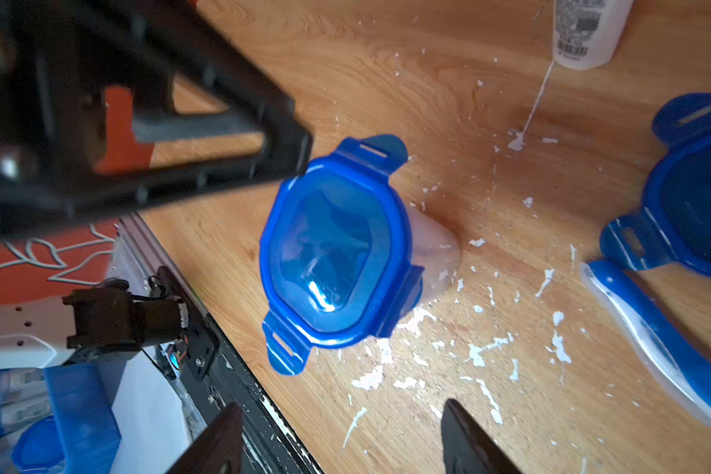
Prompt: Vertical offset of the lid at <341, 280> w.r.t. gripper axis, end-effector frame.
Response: Estimate: 0.020 m up.

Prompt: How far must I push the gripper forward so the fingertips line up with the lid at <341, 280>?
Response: I'd say 0.046 m.

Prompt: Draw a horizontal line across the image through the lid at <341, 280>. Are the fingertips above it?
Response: No.

